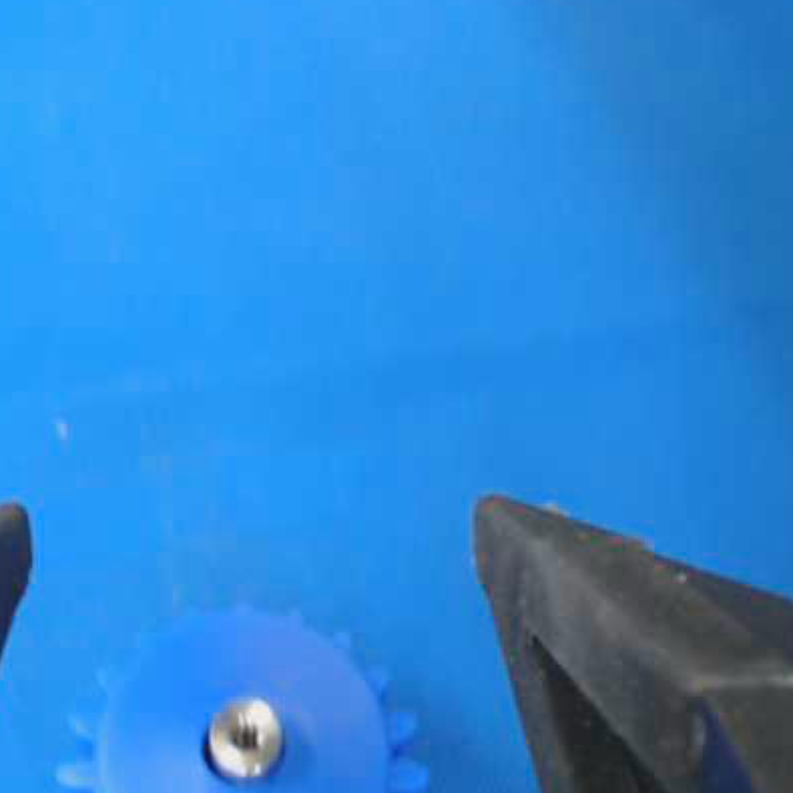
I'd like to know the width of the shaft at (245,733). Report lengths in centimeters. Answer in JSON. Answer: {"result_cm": 1.2}
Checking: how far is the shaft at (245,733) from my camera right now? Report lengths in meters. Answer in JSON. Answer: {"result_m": 0.204}
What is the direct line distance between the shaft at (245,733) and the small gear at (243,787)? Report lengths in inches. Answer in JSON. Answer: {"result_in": 0.3}
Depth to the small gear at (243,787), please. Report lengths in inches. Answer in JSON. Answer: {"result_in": 7.9}
